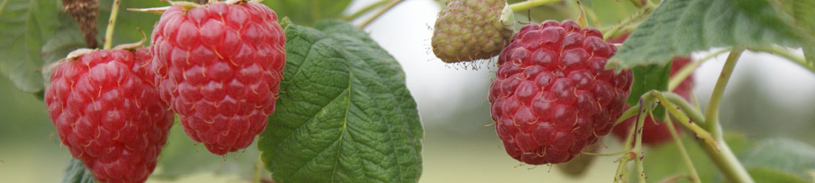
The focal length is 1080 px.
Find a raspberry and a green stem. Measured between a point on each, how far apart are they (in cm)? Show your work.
Raspberry: pixel (555, 92), depth ~ 16.3 cm
Green stem: pixel (720, 92), depth ~ 19.2 cm
Difference in the image plane ~ 3.3 cm
Depth difference = 19.2 - 16.3 = 2.9 cm
Total distance = sqrt(difference in the image plane**2 + depth difference**2) = sqrt(3.3**2 + 2.9**2) = 4.4 cm
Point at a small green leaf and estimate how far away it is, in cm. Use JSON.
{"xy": [650, 83], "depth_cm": 18.5}
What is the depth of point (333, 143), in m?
0.178
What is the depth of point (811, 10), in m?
0.156
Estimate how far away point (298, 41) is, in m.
0.182
